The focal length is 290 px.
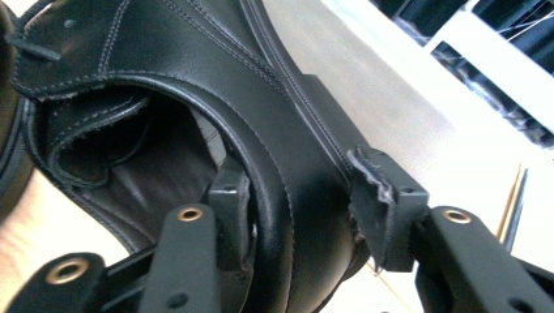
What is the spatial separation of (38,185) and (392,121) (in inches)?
10.74

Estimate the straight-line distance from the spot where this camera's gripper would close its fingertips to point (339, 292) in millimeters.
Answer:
101

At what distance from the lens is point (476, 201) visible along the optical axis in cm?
26.0

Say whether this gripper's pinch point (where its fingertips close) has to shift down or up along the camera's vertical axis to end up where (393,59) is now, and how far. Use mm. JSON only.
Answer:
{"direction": "up", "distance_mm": 123}

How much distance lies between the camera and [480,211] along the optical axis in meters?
0.255

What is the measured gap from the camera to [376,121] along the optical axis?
26.7 centimetres

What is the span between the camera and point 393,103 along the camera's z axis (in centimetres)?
29.2

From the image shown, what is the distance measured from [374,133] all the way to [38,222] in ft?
0.793

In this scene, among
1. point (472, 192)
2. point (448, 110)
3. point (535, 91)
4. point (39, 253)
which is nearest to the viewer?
point (39, 253)

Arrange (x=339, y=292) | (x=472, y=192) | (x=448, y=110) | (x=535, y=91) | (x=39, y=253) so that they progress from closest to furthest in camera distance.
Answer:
(x=39, y=253)
(x=339, y=292)
(x=472, y=192)
(x=448, y=110)
(x=535, y=91)

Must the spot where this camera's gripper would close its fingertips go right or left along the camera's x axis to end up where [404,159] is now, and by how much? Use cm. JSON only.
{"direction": "right", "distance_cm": 10.5}

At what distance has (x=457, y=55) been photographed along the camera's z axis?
1312 mm

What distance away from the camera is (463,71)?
4.361 ft

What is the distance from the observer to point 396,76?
321 millimetres

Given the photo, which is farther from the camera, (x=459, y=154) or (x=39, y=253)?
(x=459, y=154)

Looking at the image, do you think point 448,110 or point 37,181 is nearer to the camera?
point 37,181

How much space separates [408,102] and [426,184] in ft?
0.329

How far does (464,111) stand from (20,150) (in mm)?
406

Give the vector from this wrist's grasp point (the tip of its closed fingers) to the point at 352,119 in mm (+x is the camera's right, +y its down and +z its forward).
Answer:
(59, -40, 143)

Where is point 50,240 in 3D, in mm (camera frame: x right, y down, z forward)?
(-108, 40, 134)

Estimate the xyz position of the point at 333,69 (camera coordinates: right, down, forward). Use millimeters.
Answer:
(58, -87, 285)

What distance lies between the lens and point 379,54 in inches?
13.13

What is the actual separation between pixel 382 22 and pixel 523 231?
29.0cm

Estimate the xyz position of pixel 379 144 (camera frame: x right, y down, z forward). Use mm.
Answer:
(91, -11, 251)

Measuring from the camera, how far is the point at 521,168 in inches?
12.59

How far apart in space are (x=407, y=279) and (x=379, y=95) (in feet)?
0.581
